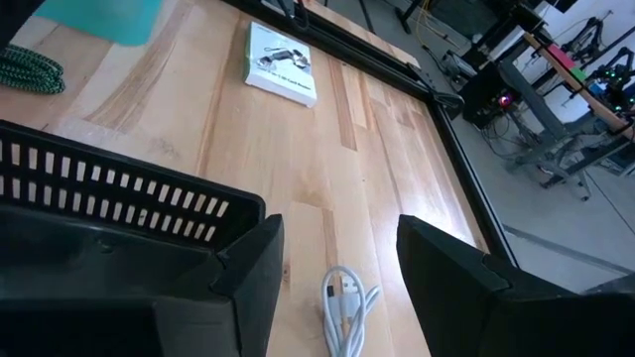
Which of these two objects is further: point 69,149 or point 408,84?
point 408,84

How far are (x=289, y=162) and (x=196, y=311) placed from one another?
0.270m

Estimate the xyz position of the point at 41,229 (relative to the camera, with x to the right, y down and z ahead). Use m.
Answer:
(-0.151, 0.030, 0.175)

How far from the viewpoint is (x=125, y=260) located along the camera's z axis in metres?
0.187

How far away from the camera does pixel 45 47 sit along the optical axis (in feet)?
0.814

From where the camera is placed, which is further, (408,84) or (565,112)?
(565,112)

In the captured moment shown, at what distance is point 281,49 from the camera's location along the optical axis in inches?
15.72

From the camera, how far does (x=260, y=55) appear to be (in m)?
0.370

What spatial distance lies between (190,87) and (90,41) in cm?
8.8

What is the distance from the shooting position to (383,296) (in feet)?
0.894

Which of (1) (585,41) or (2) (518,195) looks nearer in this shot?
(2) (518,195)

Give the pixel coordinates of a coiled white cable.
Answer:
(346,303)

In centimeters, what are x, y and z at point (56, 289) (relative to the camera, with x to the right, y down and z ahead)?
(-13.4, 5.8, 16.4)

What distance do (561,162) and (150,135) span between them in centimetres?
375.4

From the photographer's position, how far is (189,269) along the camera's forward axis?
0.663 ft

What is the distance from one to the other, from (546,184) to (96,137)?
376.7 centimetres

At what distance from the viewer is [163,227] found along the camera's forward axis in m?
0.202

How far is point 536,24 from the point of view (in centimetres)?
317.5
